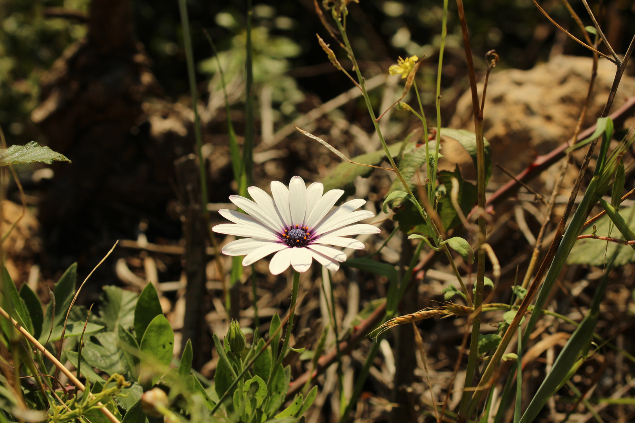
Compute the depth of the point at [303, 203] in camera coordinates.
The depth is 25.3 cm.
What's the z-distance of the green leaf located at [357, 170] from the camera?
Depth: 28.6 cm.
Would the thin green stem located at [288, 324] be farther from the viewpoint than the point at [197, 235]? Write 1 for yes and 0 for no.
0
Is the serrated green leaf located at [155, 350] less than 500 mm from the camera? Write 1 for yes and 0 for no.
1
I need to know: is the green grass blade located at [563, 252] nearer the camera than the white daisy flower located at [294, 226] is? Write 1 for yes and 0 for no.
1
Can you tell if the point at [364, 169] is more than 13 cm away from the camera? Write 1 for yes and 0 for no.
1
